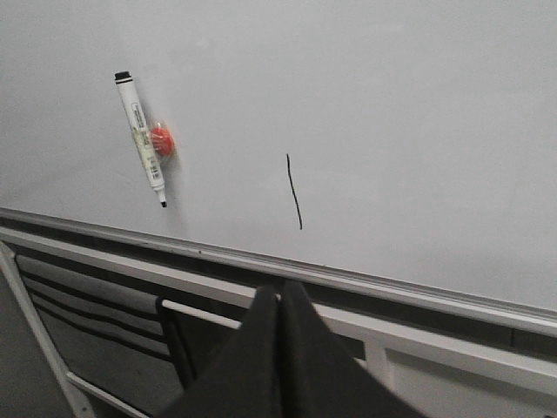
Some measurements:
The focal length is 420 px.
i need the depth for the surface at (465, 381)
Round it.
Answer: approx. 14 in
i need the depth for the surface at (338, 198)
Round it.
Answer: approx. 13 in
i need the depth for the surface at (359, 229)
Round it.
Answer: approx. 14 in
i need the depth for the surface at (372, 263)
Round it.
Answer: approx. 14 in
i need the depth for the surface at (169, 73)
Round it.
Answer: approx. 15 in
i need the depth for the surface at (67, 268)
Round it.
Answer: approx. 28 in
